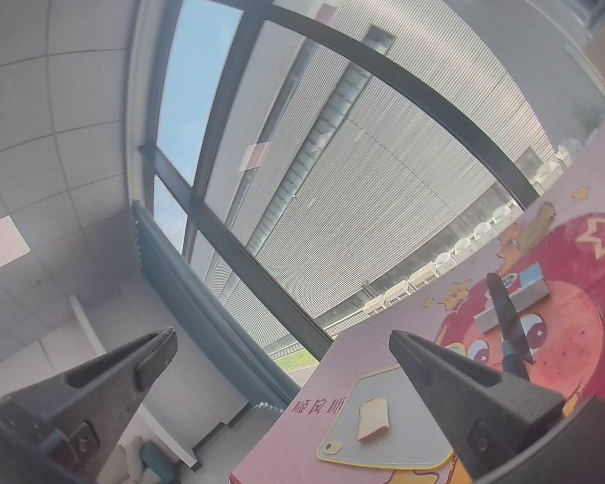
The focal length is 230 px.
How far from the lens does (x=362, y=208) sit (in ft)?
3.572

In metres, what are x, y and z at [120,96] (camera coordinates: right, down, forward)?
(-1.483, -1.180, 1.275)

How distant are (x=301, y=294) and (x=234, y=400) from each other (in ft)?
8.492

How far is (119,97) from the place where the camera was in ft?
4.194

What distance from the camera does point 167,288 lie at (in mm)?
2604

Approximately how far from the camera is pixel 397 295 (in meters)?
1.173

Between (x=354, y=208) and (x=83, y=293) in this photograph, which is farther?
(x=83, y=293)

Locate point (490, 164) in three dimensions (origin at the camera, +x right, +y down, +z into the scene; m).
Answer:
(0.588, -0.226, 0.564)

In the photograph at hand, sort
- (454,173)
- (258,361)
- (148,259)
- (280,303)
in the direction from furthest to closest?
(148,259) > (258,361) > (280,303) > (454,173)

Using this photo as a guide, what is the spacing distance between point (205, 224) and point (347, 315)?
1.264m

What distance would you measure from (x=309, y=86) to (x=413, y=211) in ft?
2.465

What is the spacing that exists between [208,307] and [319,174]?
162.6 cm

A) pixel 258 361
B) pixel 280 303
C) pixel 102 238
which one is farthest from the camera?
pixel 102 238

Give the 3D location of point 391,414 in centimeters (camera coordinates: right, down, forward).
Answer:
(14.1, 26.8, 29.4)

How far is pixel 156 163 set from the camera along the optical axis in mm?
1773

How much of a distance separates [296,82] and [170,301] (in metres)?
3.053

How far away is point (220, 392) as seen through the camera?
2919mm

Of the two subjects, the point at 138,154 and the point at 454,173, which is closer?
the point at 454,173

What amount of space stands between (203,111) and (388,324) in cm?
163.8

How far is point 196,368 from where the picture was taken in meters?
2.947

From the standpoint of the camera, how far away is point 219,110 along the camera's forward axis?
1.187 metres

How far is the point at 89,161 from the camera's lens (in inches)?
56.82

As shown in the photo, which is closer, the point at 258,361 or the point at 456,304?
the point at 456,304
